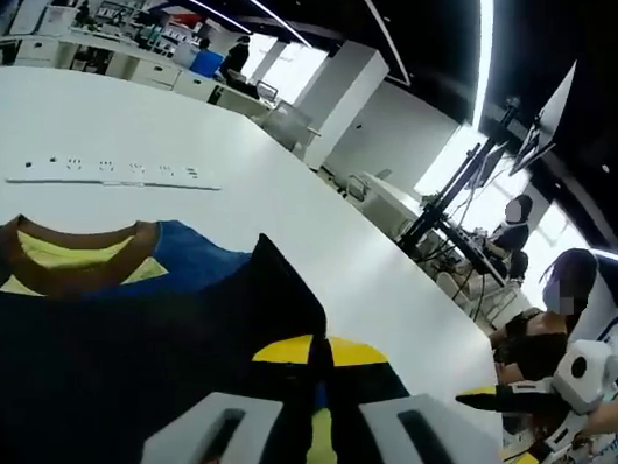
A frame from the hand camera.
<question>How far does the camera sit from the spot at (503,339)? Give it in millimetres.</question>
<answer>About 642 mm from the camera.</answer>
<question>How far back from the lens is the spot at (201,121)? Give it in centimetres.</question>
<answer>It's 53.1 cm away.</answer>
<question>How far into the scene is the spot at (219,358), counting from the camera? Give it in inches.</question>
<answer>I'd say 5.4 in.</answer>
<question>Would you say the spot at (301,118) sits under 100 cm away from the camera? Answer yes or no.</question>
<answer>no</answer>
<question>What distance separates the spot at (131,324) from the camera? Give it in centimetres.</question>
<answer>It's 11.1 cm away.</answer>
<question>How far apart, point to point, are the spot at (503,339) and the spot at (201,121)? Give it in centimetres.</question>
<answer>Roughly 121.7 cm in a straight line.</answer>
